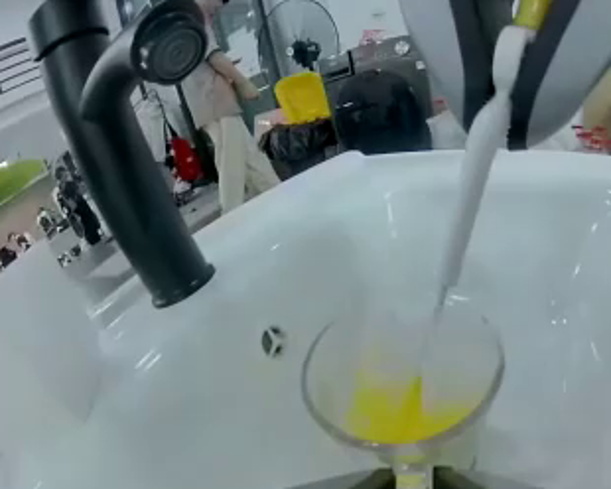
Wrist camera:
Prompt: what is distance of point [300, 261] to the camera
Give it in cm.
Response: 20.6 cm

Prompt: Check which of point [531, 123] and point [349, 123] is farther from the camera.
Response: Point [349, 123]

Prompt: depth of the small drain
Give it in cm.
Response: 16.1 cm

